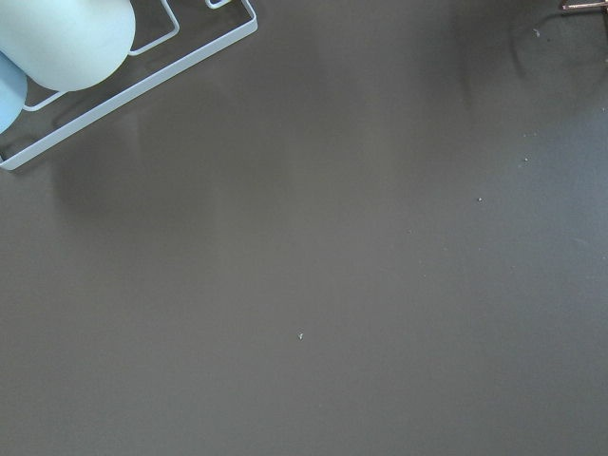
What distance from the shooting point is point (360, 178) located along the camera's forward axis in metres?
0.345

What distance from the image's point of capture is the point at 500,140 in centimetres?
34.8

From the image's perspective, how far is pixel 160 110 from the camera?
1.153ft

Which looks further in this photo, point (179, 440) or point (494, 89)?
point (494, 89)

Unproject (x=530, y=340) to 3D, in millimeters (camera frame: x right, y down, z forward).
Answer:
(169, 82, 330)

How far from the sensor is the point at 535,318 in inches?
13.05

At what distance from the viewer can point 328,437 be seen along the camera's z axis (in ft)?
1.056

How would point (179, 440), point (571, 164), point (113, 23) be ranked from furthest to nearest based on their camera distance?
1. point (571, 164)
2. point (179, 440)
3. point (113, 23)

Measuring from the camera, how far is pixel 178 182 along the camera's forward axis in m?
0.344

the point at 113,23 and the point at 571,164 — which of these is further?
the point at 571,164

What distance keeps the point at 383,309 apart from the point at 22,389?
275 mm

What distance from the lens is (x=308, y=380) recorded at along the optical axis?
1.072 feet

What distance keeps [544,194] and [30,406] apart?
16.53 inches

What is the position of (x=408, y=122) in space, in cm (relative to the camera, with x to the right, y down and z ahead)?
(8.3, -8.6, 35.0)

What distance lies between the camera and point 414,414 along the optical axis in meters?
0.324

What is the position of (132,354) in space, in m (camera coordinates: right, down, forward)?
(-0.128, 0.093, 0.329)

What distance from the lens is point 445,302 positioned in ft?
1.093

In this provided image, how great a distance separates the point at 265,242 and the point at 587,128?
0.270 m

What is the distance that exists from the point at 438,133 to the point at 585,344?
0.194 metres

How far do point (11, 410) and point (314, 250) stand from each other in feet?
0.833

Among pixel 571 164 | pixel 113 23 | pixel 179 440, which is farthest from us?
pixel 571 164

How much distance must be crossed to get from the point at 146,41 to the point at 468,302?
32.6 cm
